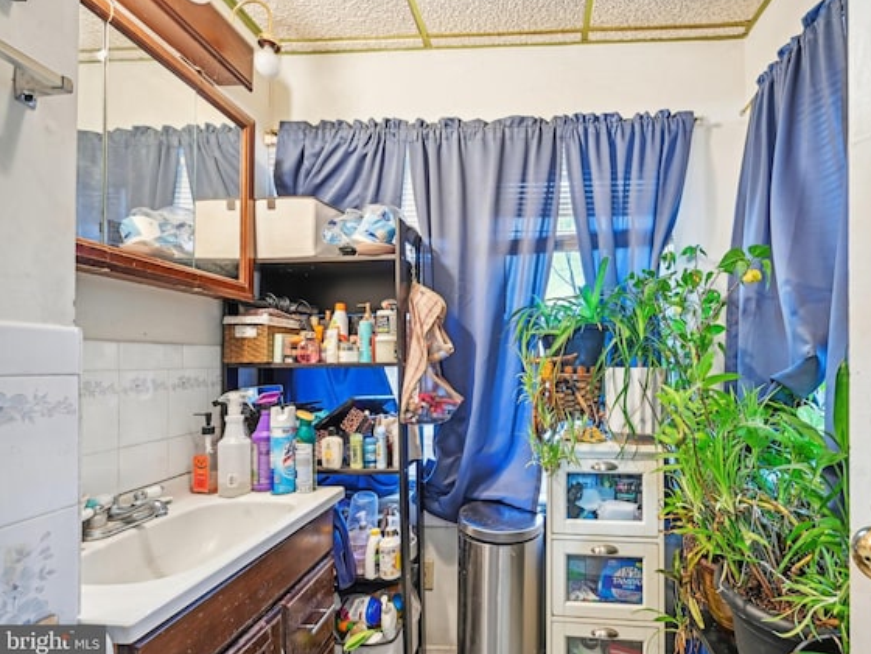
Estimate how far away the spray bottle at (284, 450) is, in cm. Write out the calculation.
Edge pixels: (282, 406), (282, 494)
True span ≈ 27.5 cm
Span in pixels = 494 - 406 = 88 px
Focal length ≈ 460 px
Distance = focal length · true span / span in pixels = 460 · 27.5 / 88 = 143.8 cm
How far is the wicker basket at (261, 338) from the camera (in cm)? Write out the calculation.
Edge pixels: (222, 329), (300, 329)
True span ≈ 27.1 cm
Span in pixels = 300 - 222 = 78 px
Distance = focal length · true span / span in pixels = 460 · 27.1 / 78 = 159.8 cm
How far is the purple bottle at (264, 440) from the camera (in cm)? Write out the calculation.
Edge pixels: (268, 390), (258, 491)
True span ≈ 31.6 cm
Span in pixels = √((268 - 258)² + (491 - 390)²) = 101 px
Distance = focal length · true span / span in pixels = 460 · 31.6 / 101 = 143.9 cm
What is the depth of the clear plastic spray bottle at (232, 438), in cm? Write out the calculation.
Edge pixels: (233, 391), (233, 497)
True span ≈ 32.3 cm
Span in pixels = 497 - 391 = 106 px
Distance = focal length · true span / span in pixels = 460 · 32.3 / 106 = 140.2 cm
